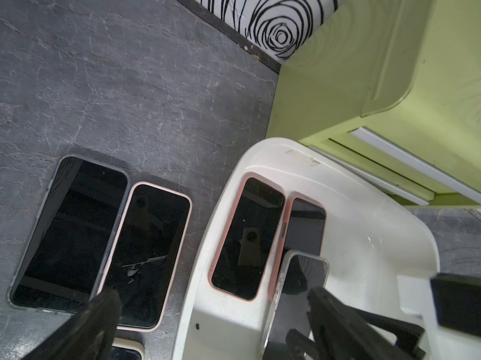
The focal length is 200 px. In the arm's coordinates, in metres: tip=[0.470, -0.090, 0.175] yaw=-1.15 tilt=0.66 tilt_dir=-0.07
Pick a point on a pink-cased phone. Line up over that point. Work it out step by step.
Pink-cased phone: pixel (141, 183)
Spot straight below the gripper: (167, 241)
Error right in the image: about -0.032 m
Error up in the image: about 0.065 m
Image right, in the arm's axes = (cos(yaw), sin(yaw)) = (cos(-1.15), sin(-1.15)) = (0.408, -0.913)
Image up, in the arm's axes = (-sin(yaw), cos(yaw)) = (0.913, 0.408)
Move = error right * image right + error up * image up = -0.032 * (0.408, -0.913) + 0.065 * (0.913, 0.408) = (0.046, 0.056) m
Goal = tip + move = (0.470, -0.090) + (0.046, 0.056) = (0.516, -0.034) m
Length of the move = sqrt(0.046^2 + 0.056^2) = 0.072 m
Lined up already (within 0.02 m)? 0.072 >= 0.02, so no
